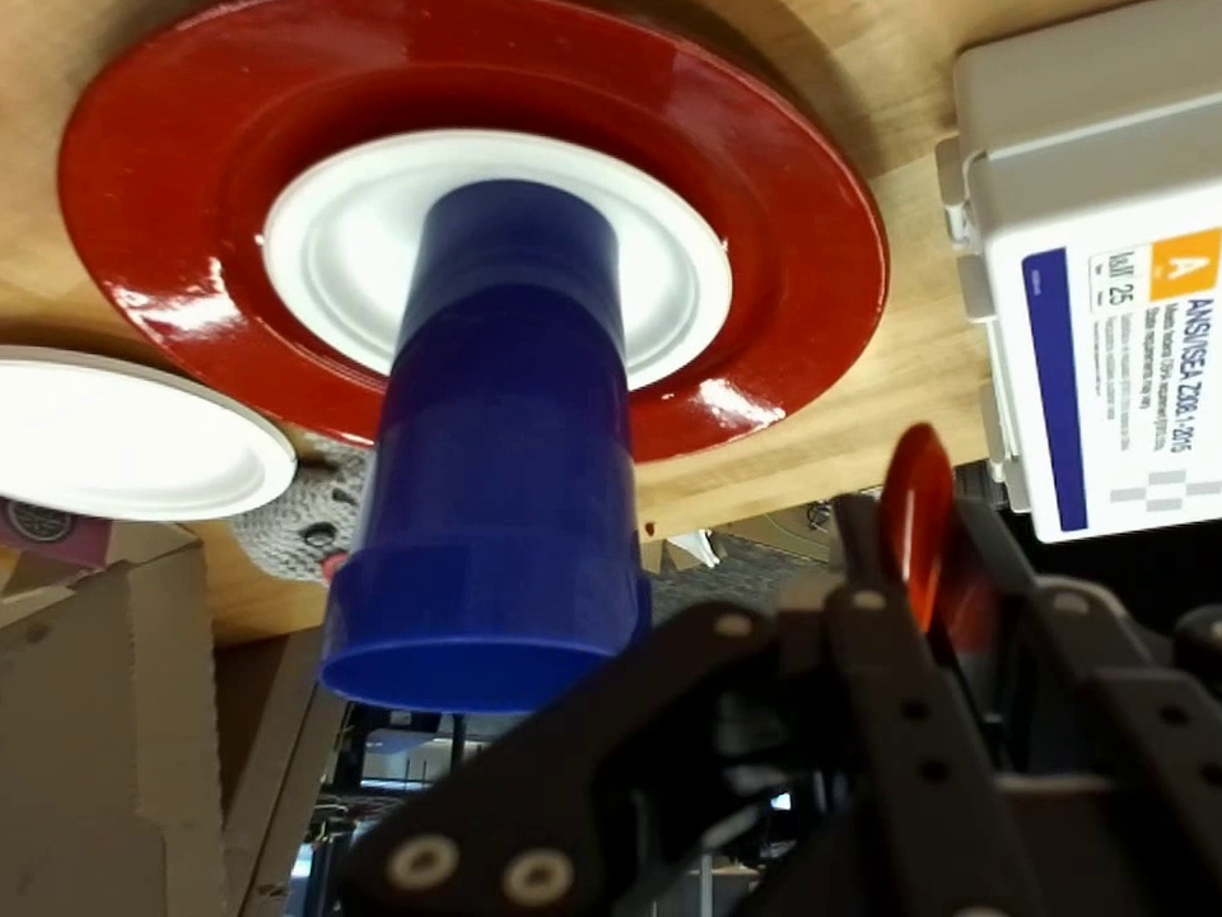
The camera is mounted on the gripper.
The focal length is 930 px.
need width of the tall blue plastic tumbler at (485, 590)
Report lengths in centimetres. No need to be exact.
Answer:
Approx. 7 cm
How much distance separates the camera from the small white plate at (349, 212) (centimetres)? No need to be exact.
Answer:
Approx. 28 cm
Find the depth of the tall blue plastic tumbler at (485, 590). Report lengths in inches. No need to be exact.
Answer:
Approx. 9 in
